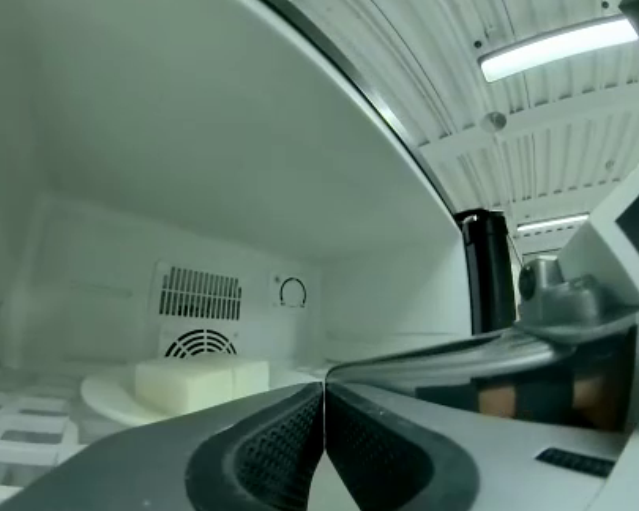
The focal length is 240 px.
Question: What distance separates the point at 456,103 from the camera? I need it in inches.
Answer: approximately 94.9 inches

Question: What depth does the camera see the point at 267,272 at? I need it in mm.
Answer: approximately 300 millimeters

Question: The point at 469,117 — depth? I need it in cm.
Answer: approximately 256.0 centimeters

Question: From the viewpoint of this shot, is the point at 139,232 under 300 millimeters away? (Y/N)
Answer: Y

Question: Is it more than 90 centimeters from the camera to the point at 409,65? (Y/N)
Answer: Y

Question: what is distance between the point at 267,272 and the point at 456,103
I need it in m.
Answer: approximately 3.326 meters

